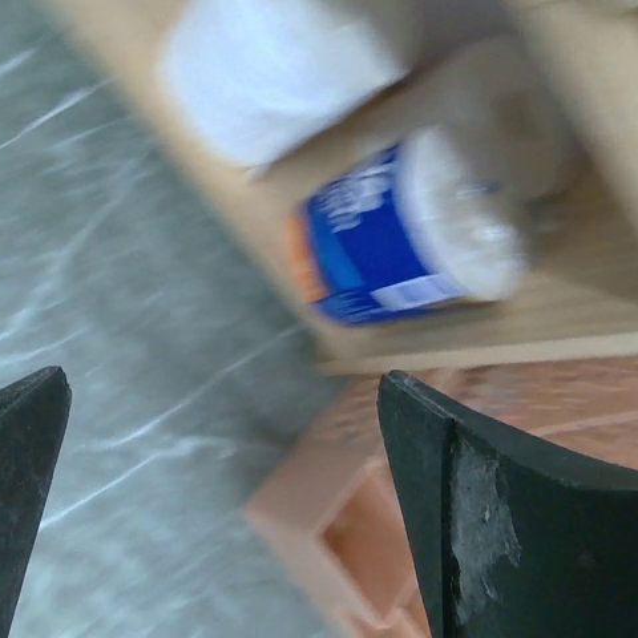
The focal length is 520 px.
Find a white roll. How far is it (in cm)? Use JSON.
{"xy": [262, 73], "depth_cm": 26.1}
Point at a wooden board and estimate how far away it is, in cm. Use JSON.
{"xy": [589, 302], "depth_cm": 25.1}
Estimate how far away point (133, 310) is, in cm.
36.1
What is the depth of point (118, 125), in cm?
37.4
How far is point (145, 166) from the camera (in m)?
0.38
